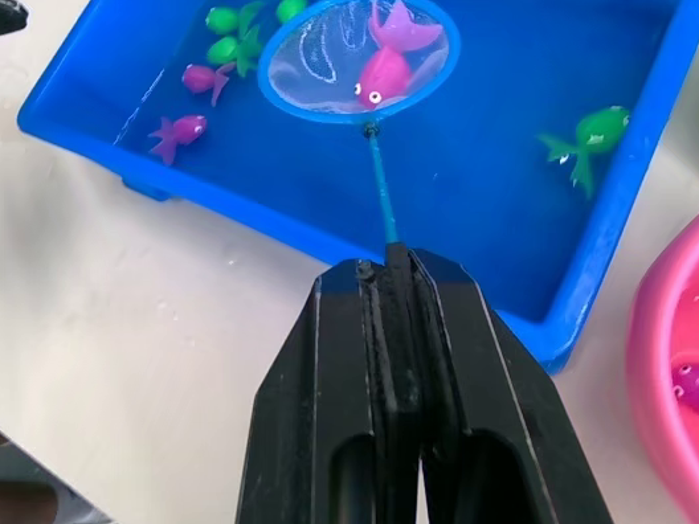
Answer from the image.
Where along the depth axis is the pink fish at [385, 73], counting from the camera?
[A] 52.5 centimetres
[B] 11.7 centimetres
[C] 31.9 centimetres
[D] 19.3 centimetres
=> [D]
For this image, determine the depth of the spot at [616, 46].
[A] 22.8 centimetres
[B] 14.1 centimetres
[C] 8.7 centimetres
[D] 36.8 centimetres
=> [A]
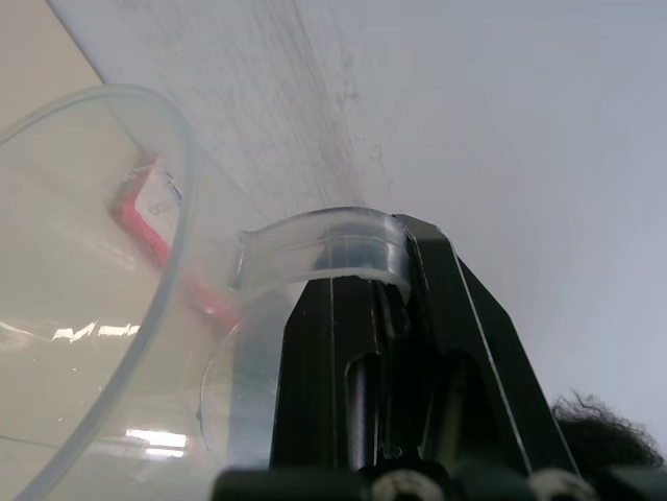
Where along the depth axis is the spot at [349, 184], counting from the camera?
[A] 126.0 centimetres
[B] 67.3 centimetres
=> [B]
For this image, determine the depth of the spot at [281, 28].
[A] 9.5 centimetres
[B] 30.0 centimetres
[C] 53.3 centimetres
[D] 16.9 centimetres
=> [C]
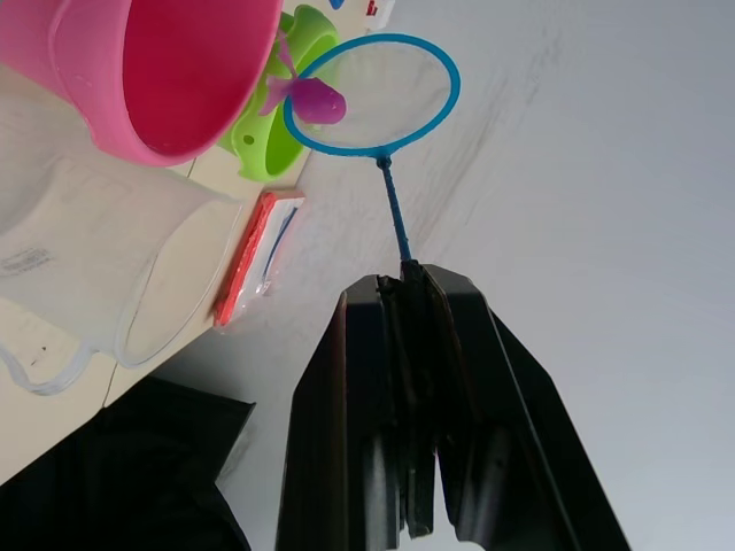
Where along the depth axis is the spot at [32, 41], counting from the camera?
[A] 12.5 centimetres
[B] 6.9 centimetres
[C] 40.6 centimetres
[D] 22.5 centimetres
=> [A]
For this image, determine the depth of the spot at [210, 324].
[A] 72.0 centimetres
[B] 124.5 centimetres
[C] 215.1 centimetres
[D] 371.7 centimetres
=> [A]
